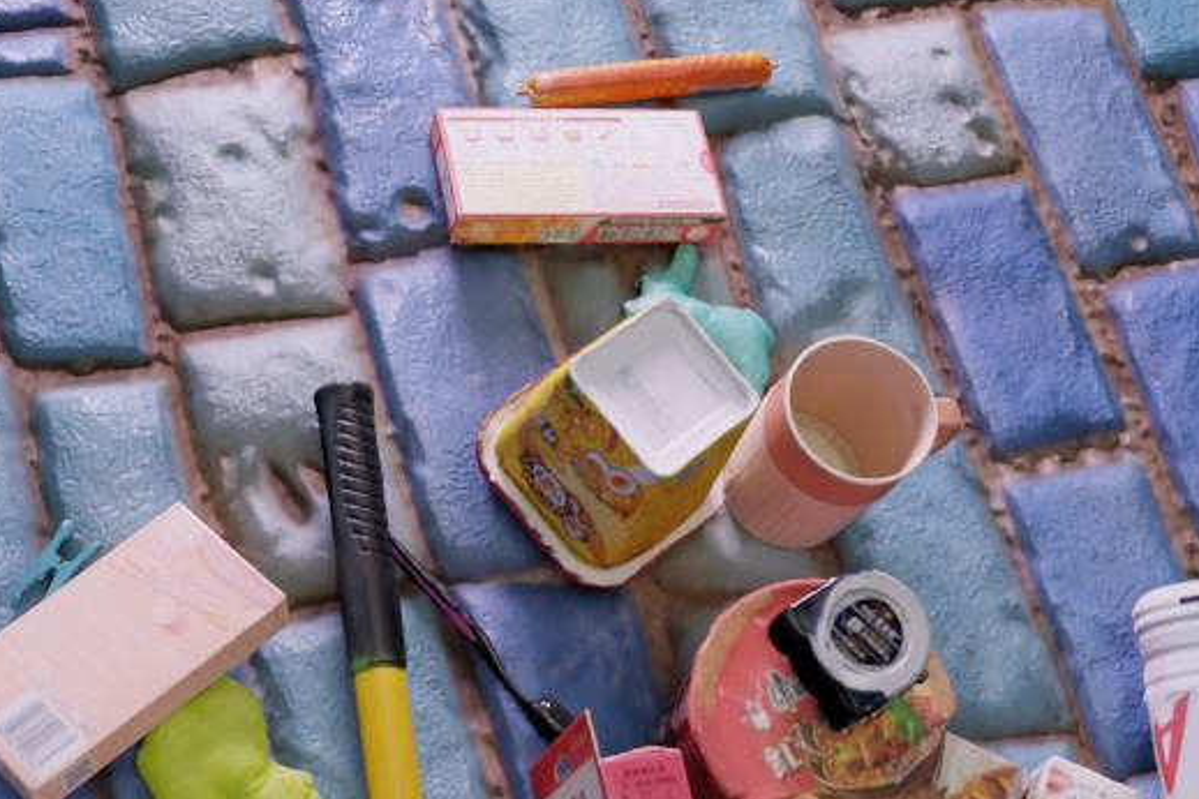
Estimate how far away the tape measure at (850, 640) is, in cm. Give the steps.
Opposite edges: (802, 681), (918, 599)
Physical size ≈ 6.8 cm
Apparent size = √((918 - 802)² + (681 - 599)²) = 142 px
Focal length ≈ 2120 px
Depth = focal length · physical size / apparent size = 2120 · 6.8 / 142 = 101.5 cm
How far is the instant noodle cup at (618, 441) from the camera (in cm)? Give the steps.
Opposite edges: (526, 529), (729, 359)
Physical size ≈ 13.6 cm
Apparent size = √((729 - 526)² + (529 - 359)²) = 265 px
Depth = focal length · physical size / apparent size = 2120 · 13.6 / 265 = 108.8 cm
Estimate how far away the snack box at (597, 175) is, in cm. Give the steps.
Opposite edges: (438, 175), (719, 175)
Physical size ≈ 15.7 cm
Apparent size = 719 - 438 = 281 px
Depth = focal length · physical size / apparent size = 2120 · 15.7 / 281 = 118.4 cm
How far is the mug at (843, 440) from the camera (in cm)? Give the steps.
Opposite edges: (743, 530), (912, 361)
Physical size ≈ 12.7 cm
Apparent size = √((912 - 743)² + (530 - 361)²) = 239 px
Depth = focal length · physical size / apparent size = 2120 · 12.7 / 239 = 112.7 cm
